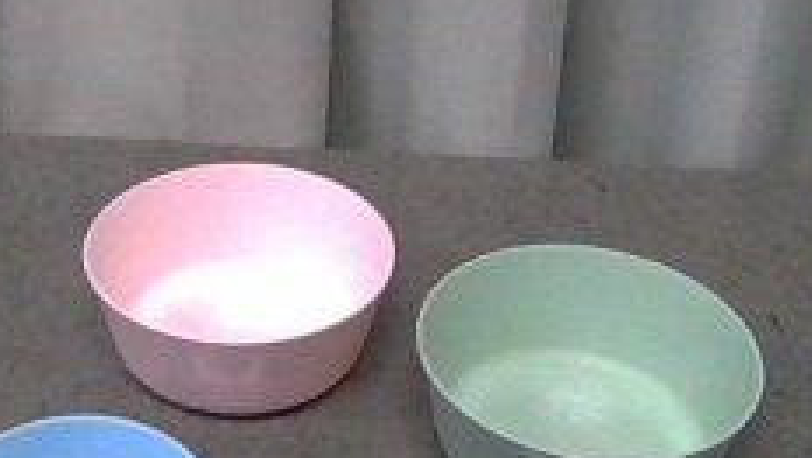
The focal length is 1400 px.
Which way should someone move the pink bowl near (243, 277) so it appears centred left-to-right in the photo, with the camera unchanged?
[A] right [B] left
A
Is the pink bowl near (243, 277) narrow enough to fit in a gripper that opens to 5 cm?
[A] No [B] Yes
A
